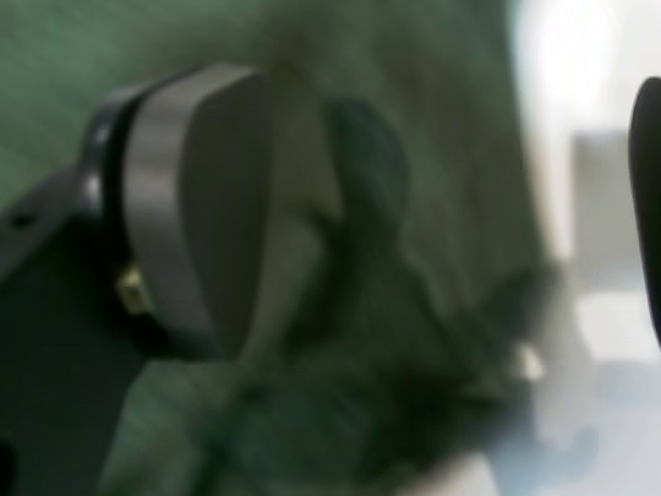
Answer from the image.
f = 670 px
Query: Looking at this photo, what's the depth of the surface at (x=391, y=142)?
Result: 143 mm
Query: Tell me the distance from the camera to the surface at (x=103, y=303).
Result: 84 mm
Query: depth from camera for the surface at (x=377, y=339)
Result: 151 mm
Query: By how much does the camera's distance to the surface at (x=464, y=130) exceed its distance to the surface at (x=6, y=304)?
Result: 71 mm
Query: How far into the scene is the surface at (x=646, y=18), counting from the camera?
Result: 147 mm
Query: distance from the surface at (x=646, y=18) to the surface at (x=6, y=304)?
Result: 144 mm
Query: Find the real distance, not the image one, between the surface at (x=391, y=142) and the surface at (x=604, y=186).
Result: 58 mm
